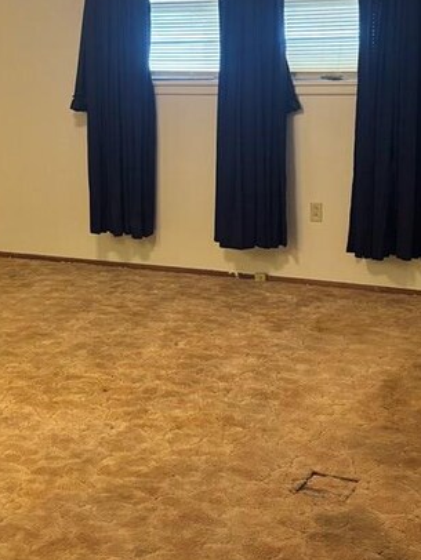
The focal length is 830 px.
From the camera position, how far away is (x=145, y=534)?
2.33m

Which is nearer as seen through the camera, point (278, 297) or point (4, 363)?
point (4, 363)

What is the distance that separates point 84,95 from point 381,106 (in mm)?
1854

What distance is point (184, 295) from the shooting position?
4694 millimetres

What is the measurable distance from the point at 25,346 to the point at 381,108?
2.18 metres

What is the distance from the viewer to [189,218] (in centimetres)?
510

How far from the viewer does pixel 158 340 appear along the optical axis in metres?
3.97

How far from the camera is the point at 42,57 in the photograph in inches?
209

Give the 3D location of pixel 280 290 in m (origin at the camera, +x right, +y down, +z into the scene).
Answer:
(0.40, 0.06, 4.75)

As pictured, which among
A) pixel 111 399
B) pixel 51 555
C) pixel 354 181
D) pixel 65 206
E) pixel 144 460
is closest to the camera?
pixel 51 555

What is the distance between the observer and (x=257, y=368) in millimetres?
3569

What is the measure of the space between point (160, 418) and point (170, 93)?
248cm

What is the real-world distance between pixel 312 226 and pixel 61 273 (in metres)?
1.63

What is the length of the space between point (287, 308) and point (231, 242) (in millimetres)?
617

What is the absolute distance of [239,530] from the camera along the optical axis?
7.70 ft

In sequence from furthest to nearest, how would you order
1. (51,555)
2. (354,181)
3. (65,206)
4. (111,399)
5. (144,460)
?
(65,206) → (354,181) → (111,399) → (144,460) → (51,555)

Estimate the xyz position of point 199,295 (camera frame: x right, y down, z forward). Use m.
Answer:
(-0.06, 0.09, 4.69)

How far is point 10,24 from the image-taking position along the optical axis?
210 inches

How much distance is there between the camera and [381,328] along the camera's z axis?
4.07 meters

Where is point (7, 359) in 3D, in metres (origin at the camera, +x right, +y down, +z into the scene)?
(-0.91, 0.35, 3.74)

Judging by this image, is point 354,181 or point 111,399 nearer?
point 111,399

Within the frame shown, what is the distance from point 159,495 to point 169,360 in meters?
1.19
